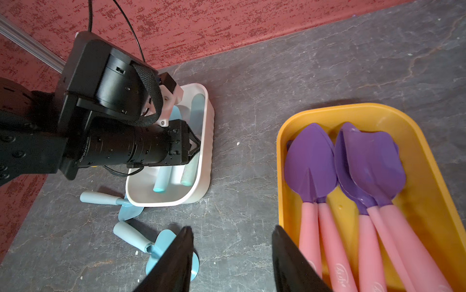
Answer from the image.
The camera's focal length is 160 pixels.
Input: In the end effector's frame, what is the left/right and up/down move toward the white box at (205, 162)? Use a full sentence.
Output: The sideways and vertical offset from the gripper's axis to the white box at (205, 162) is 4.7cm to the left and 7.6cm down.
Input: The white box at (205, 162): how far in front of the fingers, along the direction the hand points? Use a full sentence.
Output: In the gripper's forward direction, the gap from the tips to the white box at (205, 162) measures 19.2cm.
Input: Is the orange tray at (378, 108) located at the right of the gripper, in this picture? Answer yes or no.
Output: yes
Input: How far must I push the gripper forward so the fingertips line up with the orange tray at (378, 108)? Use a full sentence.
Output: The orange tray at (378, 108) lies ahead of the gripper tips, along the gripper axis, by 15.4cm.
